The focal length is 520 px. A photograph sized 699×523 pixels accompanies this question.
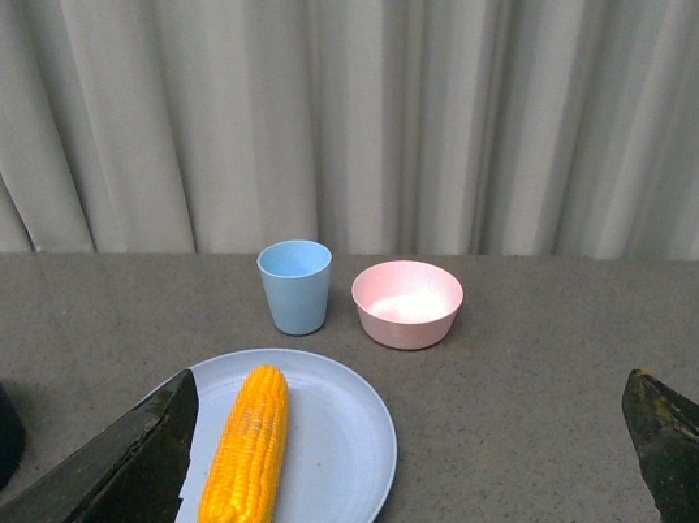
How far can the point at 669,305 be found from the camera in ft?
1.99

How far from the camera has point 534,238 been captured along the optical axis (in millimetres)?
712

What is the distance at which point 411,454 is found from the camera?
42.6 cm

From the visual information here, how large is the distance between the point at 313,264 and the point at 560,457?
30.9 cm

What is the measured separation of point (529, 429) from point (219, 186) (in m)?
0.47

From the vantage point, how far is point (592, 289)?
2.103 feet

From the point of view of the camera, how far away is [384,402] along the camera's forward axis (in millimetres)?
478

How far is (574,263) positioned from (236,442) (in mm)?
521

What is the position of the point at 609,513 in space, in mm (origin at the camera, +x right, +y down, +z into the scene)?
(193, 186, 374)

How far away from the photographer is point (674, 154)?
2.159 ft

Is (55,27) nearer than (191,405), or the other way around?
(191,405)

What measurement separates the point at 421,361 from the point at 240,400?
7.58 inches

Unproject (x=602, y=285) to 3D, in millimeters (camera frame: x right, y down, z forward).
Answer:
(321, 31, 650)

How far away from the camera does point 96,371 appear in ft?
1.71

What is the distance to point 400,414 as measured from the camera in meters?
0.47

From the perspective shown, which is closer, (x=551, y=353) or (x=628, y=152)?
(x=551, y=353)

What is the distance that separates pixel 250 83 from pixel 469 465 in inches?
18.14

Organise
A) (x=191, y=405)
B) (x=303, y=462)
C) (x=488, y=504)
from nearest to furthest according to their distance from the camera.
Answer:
1. (x=191, y=405)
2. (x=488, y=504)
3. (x=303, y=462)

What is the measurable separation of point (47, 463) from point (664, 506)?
47.2cm

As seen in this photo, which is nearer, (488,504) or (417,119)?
(488,504)

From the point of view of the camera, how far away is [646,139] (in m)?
0.63

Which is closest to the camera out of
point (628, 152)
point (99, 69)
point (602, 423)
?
point (602, 423)

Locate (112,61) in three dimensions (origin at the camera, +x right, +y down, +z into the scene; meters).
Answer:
(-0.263, -0.222, 0.578)
